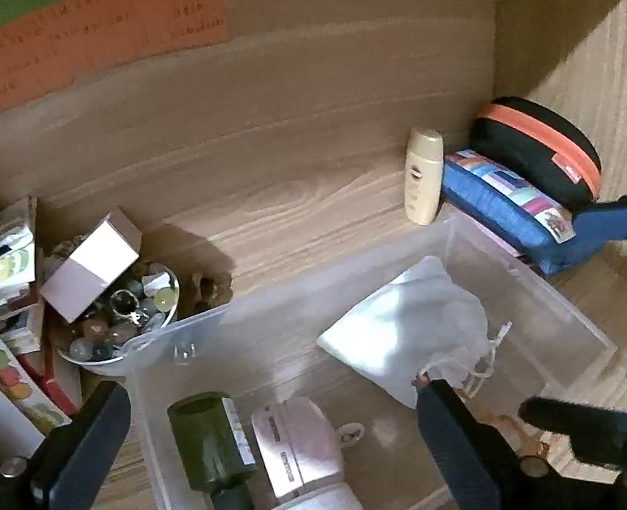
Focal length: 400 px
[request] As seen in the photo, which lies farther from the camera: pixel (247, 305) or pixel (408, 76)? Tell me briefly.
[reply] Pixel (408, 76), I'd say.
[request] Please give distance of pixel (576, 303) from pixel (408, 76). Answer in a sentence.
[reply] I'd say 28 cm.
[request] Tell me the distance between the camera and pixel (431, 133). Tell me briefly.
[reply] Estimated at 37 cm.
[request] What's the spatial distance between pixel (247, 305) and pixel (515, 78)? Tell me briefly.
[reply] Close to 40 cm.
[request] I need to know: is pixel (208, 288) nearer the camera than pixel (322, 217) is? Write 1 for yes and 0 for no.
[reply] 1
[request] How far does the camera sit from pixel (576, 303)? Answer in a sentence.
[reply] It's 32 cm away.
